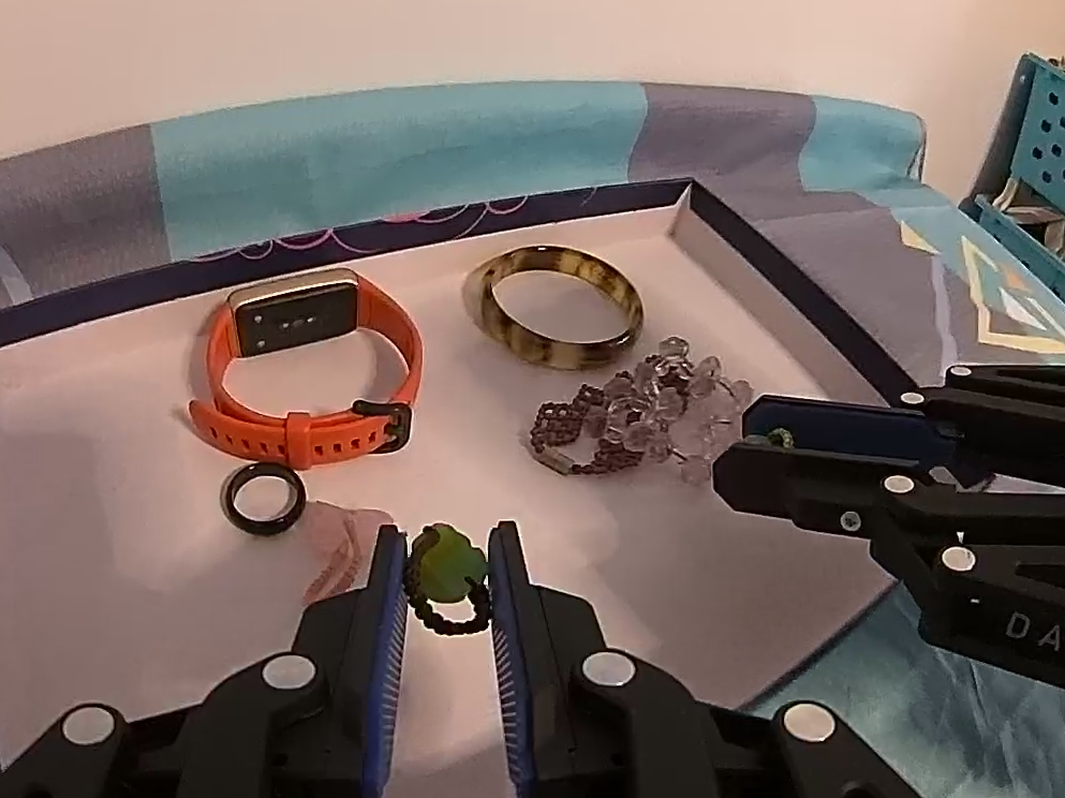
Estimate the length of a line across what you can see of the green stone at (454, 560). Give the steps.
Real span ≈ 1.4 cm
Opposite edges: (441, 603), (463, 534)
Span in the image = √((463 - 441)² + (603 - 534)²) = 72 px
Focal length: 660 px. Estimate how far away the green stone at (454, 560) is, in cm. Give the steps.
Distance from the camera = focal length · real span / span in the image = 660 · 1.4 / 72 = 12.8 cm
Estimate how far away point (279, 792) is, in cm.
6.3
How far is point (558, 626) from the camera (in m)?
0.090
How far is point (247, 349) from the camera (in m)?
0.207
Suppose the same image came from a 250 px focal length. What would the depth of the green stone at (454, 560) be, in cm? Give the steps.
Distance from the camera = focal length · real span / span in the image = 250 · 1.4 / 72 = 4.9 cm
